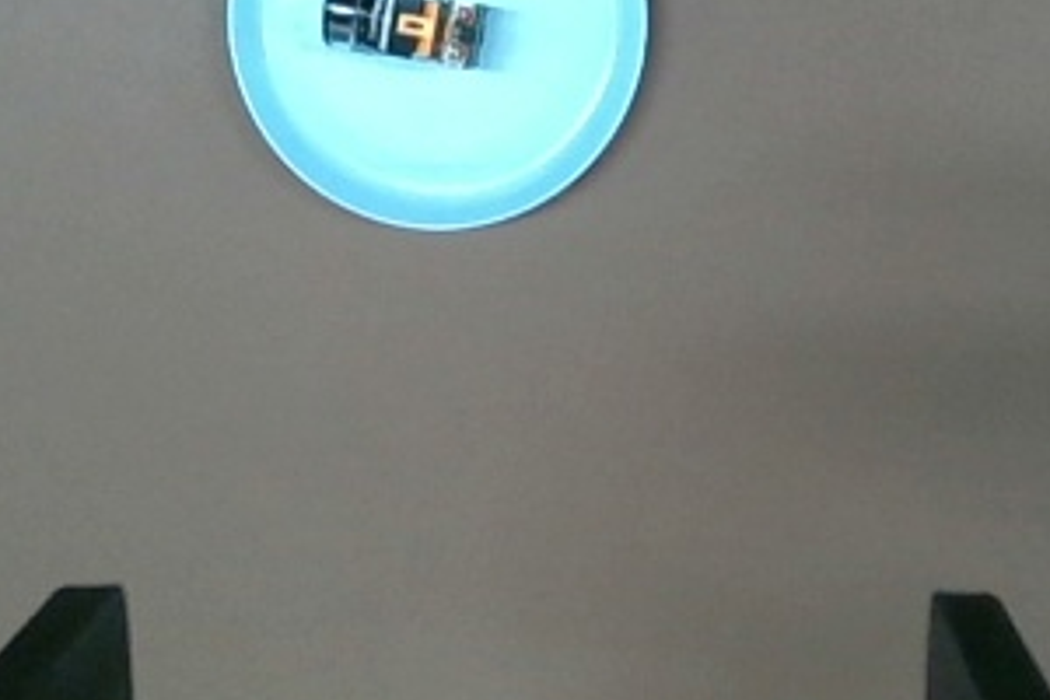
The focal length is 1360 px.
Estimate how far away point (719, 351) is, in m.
0.628
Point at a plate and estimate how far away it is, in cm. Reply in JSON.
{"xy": [449, 148], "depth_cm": 61.8}
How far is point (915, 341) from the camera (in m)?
0.625
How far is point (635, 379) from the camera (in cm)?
63.1
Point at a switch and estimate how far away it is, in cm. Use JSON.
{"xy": [414, 26], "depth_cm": 59.2}
